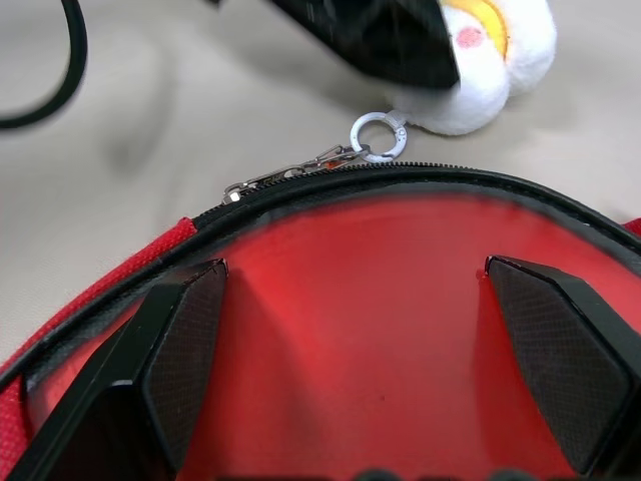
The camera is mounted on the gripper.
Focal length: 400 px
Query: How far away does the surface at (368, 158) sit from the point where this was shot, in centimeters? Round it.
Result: 14 cm.
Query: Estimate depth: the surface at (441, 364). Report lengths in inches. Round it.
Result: 4 in.
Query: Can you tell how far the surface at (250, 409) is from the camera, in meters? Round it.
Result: 0.09 m.
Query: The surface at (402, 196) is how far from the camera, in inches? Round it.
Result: 4 in.
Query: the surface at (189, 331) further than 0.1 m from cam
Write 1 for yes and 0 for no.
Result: 0
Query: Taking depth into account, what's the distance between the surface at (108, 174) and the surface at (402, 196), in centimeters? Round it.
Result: 10 cm.
